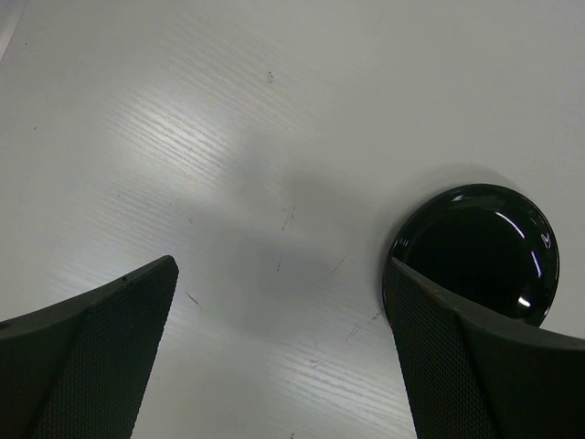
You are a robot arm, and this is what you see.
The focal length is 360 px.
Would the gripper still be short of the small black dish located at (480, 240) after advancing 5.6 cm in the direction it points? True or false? true
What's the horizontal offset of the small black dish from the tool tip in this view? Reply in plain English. 15.2 cm to the right, approximately.
